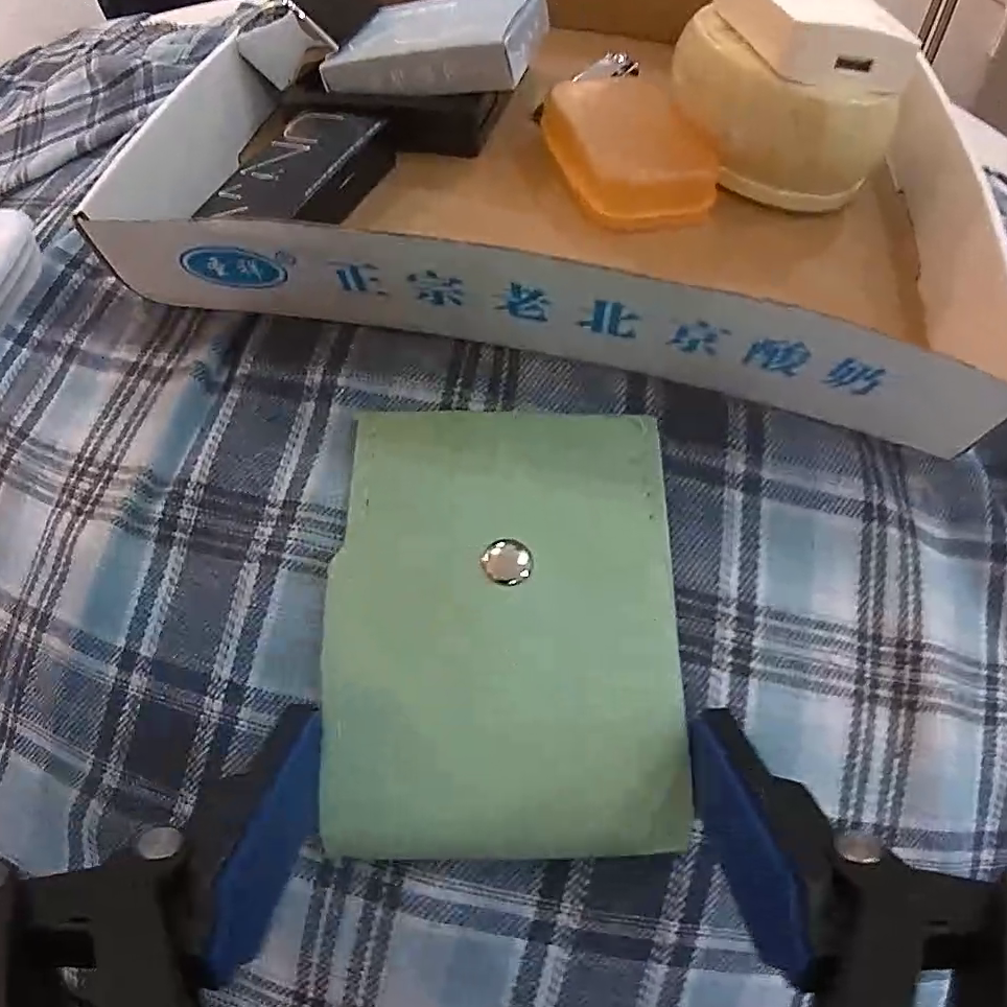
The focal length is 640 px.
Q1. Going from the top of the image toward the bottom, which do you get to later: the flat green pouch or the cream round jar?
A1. the flat green pouch

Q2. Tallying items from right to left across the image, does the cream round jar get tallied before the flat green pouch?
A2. yes

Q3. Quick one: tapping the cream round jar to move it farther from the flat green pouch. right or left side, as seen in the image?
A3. left

